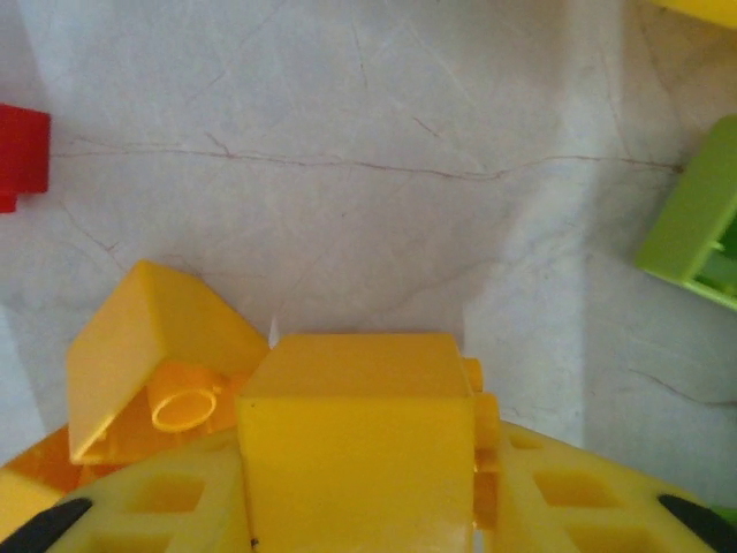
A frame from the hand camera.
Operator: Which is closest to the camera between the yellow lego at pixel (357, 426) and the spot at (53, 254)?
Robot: I'd say the yellow lego at pixel (357, 426).
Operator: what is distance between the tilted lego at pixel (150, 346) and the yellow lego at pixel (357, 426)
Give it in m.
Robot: About 0.042 metres, straight-line.
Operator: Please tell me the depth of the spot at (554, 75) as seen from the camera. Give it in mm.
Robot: The spot at (554, 75) sits about 92 millimetres away.
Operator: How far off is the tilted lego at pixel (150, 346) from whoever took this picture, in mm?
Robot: The depth is 83 millimetres.
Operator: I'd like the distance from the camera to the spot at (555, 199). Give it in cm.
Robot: The spot at (555, 199) sits about 9.6 centimetres away.
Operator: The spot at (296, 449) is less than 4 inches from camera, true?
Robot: Yep.
